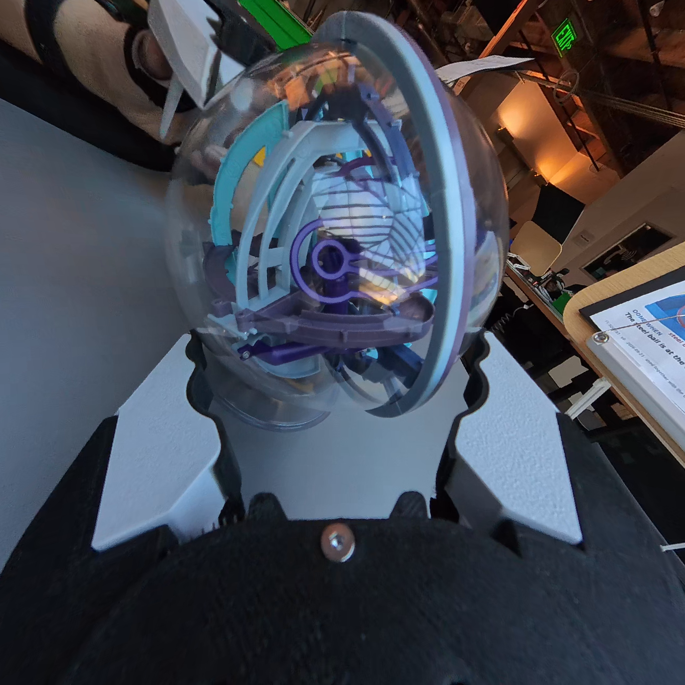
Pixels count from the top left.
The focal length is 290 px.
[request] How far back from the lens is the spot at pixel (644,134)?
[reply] approx. 16.1 ft
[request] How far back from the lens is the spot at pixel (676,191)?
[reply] approx. 11.7 ft
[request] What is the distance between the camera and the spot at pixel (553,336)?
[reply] approx. 5.4 ft
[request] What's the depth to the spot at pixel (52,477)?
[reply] approx. 0.4 ft
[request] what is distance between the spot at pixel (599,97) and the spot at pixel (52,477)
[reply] approx. 22.8 ft
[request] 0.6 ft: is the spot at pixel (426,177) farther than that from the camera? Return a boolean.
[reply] false
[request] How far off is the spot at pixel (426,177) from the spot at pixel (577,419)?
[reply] approx. 4.4 ft
